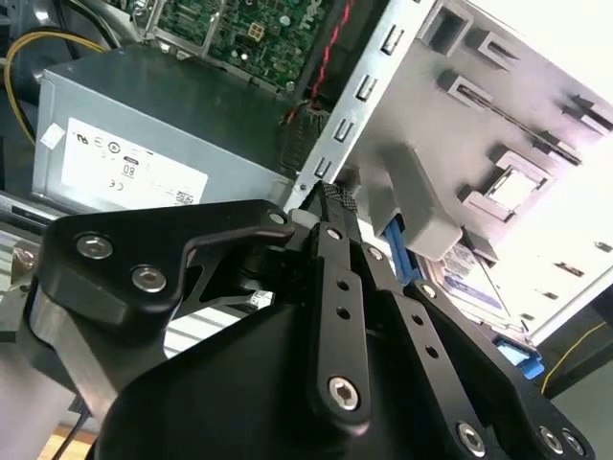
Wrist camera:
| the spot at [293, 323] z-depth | 8.5 centimetres |
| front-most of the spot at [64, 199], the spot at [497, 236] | the spot at [64, 199] |
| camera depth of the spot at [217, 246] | 9.4 centimetres |
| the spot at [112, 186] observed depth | 22.1 centimetres |
